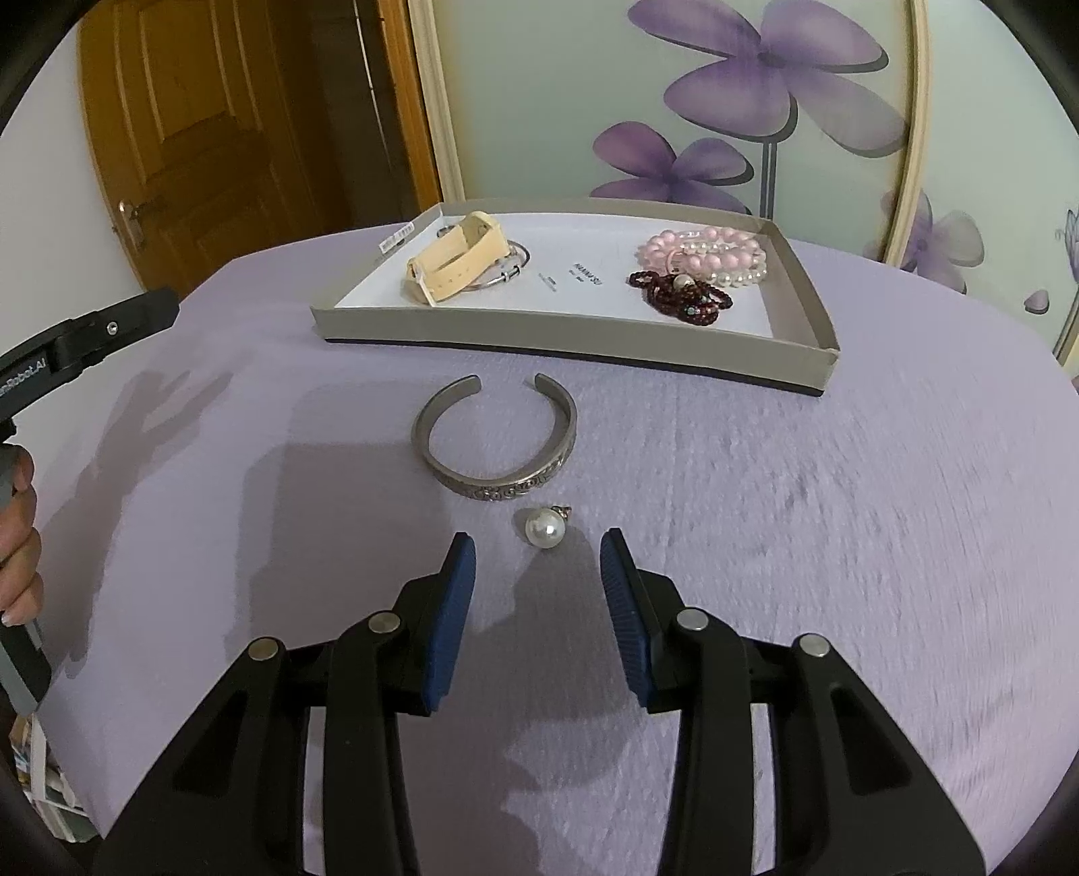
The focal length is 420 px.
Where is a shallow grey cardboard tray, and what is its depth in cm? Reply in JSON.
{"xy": [777, 363], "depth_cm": 16.4}
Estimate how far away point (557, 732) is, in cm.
9.6
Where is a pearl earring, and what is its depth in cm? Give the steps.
Location: (545, 524)
Edges: (539, 547), (551, 506)
Size in the image = sqrt((551 - 539)**2 + (547 - 506)**2) = 43 px
True size ~ 1.4 cm
Distance = focal length * true size / size in the image = 420 * 1.4 / 43 = 13.7 cm
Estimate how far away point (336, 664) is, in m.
0.063
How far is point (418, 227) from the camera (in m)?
0.314
